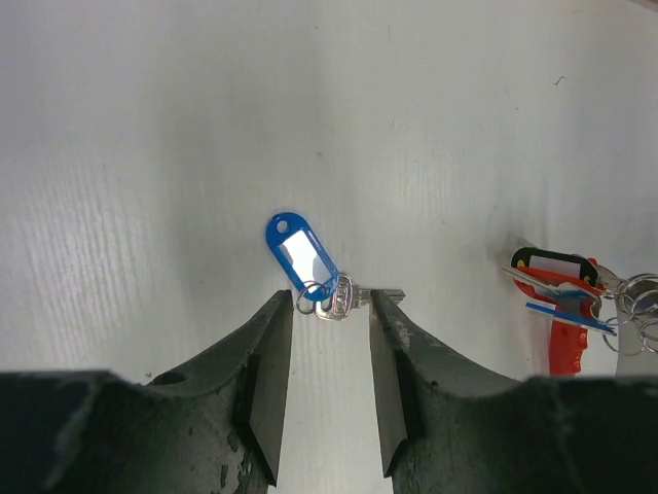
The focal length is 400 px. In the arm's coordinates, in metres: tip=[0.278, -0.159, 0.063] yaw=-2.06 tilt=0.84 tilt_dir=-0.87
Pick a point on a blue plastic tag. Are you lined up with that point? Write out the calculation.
Blue plastic tag: at (291, 239)
Spot straight below the gripper: (286, 272)
Error right in the image ~ 0.002 m
Error up in the image ~ 0.017 m
Image right, in the arm's axes = (cos(yaw), sin(yaw)) = (cos(-2.06), sin(-2.06)) = (-0.470, -0.883)
Image up, in the arm's axes = (-sin(yaw), cos(yaw)) = (0.883, -0.470)
Move = error right * image right + error up * image up = 0.002 * (-0.470, -0.883) + 0.017 * (0.883, -0.470) = (0.014, -0.010) m
Target = tip + move = (0.278, -0.159) + (0.014, -0.010) = (0.292, -0.169) m
Distance to move = sqrt(0.014**2 + (-0.010)**2) = 0.017 m
Lined up (within 0.02 m)? 0.017 < 0.02, so yes
